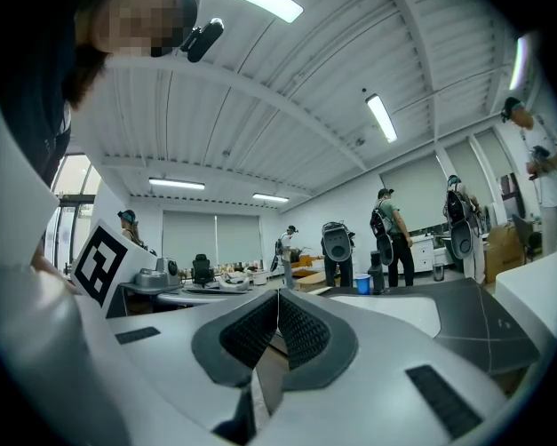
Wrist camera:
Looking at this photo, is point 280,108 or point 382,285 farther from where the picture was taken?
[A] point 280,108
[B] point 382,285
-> [A] point 280,108
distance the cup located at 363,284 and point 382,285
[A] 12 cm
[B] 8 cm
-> [B] 8 cm
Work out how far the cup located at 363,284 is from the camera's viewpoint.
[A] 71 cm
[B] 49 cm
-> [B] 49 cm
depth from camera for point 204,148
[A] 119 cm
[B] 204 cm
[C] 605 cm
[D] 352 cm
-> [B] 204 cm
